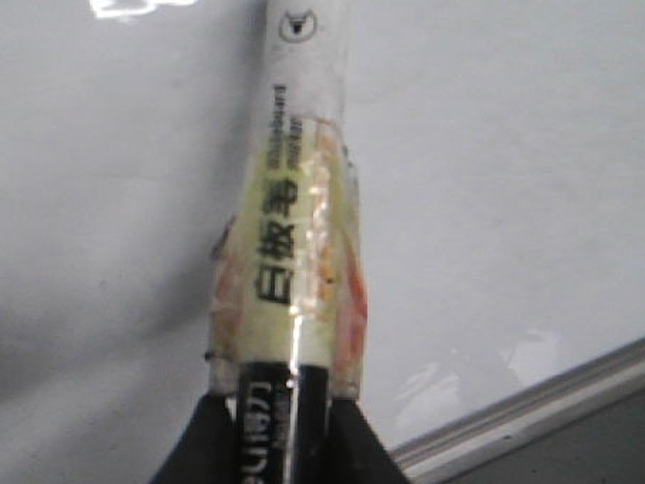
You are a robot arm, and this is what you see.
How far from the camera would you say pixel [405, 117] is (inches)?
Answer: Depth: 6.8in.
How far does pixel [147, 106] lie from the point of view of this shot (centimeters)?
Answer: Its depth is about 14.8cm.
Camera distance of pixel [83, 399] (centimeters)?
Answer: The depth is 17.1cm.
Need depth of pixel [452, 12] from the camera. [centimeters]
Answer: Around 16.6cm.
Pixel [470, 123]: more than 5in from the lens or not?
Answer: yes
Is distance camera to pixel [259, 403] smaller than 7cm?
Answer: no
